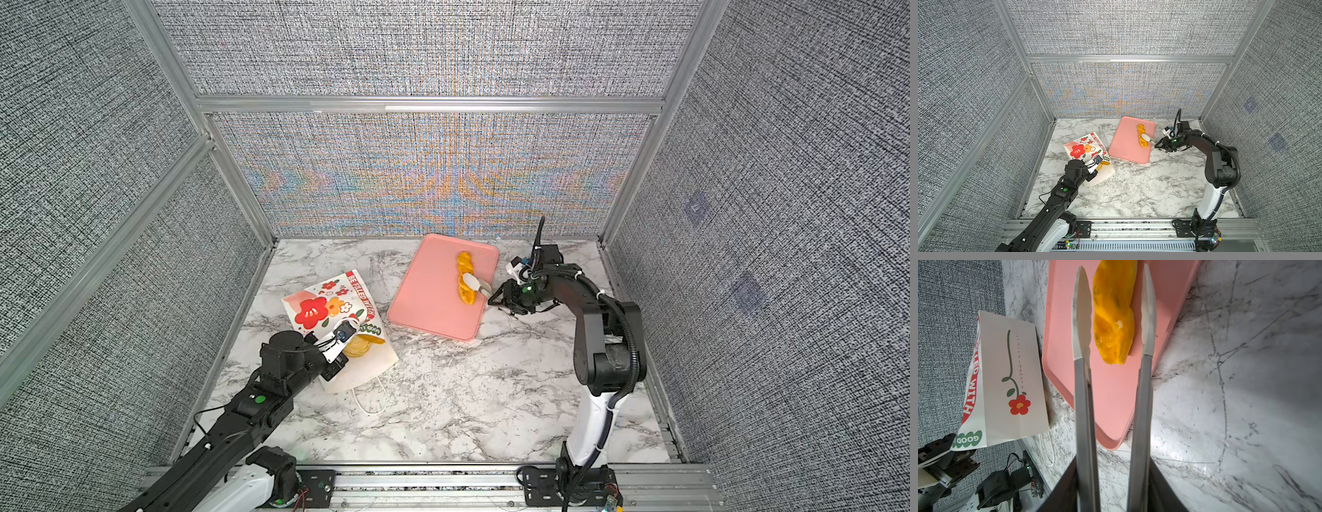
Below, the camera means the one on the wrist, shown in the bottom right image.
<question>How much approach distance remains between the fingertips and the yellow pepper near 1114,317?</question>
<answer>95 mm</answer>
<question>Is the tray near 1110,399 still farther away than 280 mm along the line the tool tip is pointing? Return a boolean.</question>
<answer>false</answer>
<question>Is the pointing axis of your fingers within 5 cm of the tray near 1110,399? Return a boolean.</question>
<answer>true</answer>
